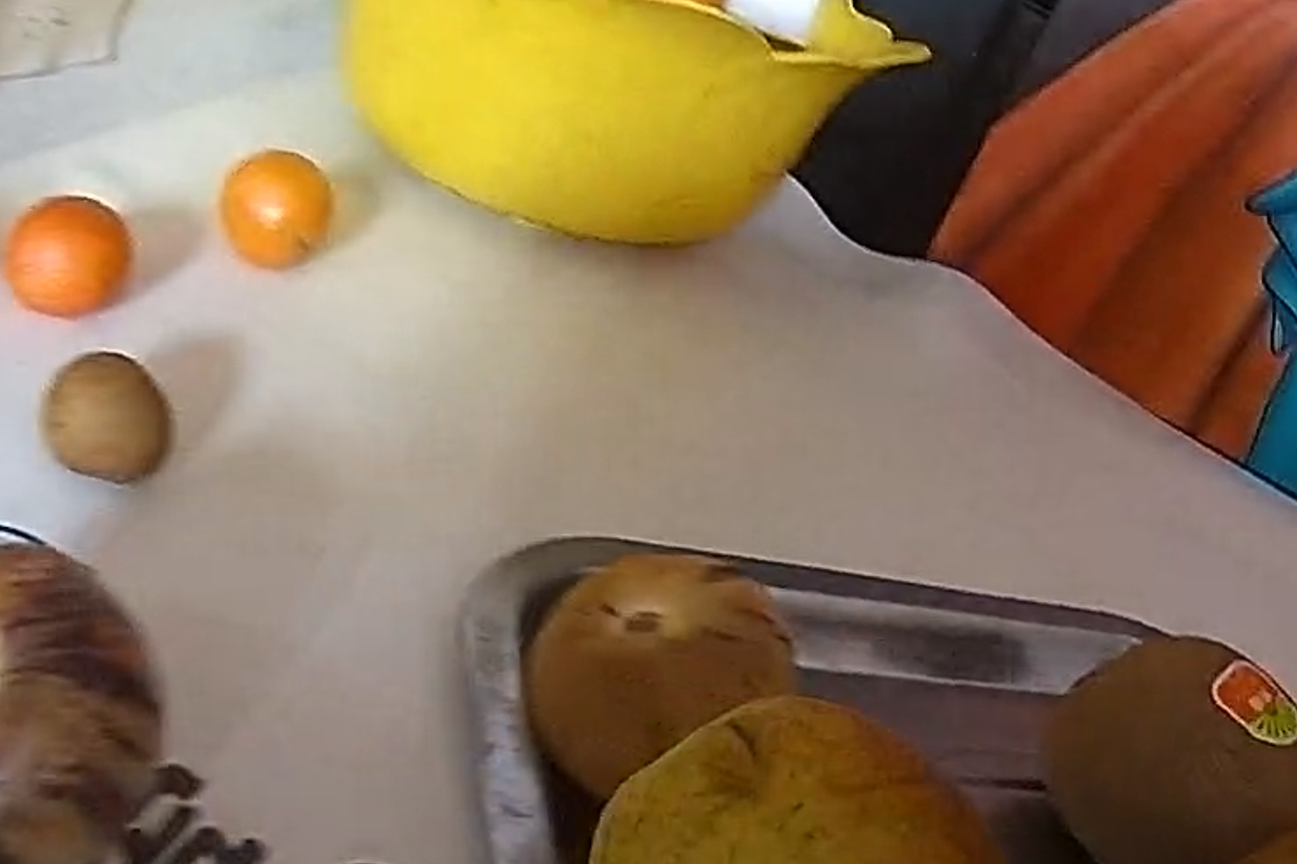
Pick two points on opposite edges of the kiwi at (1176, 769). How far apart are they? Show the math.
Real size: about 5.5 cm
Edges: (1079, 844), (1284, 688)
Size in the image = sqrt((1284 - 1079)^2 + (844 - 688)^2) = 258 px
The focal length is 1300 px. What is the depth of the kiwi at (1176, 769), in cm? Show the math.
Distance from the camera = focal length * real size / size in the image = 1300 * 5.5 / 258 = 27.7 cm
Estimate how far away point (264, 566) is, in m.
0.249
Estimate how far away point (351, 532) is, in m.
0.269
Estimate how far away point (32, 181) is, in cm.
31.7
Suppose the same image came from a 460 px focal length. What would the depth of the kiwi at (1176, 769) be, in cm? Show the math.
Distance from the camera = focal length * real size / size in the image = 460 * 5.5 / 258 = 9.8 cm
